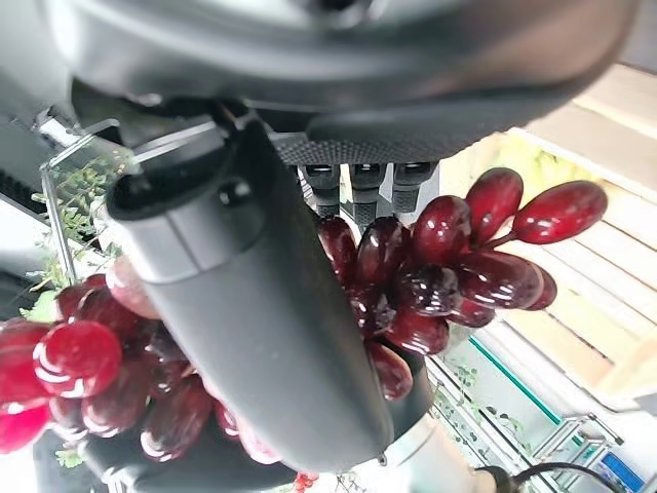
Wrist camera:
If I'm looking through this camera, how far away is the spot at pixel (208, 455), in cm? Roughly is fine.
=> around 13 centimetres
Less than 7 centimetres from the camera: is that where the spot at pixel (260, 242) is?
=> yes
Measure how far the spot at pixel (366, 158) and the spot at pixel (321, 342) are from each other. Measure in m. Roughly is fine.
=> around 0.05 metres
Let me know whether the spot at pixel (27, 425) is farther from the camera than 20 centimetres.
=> no
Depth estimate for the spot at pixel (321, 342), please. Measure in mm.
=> around 66 millimetres
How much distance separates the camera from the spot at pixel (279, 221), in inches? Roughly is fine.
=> around 2 inches
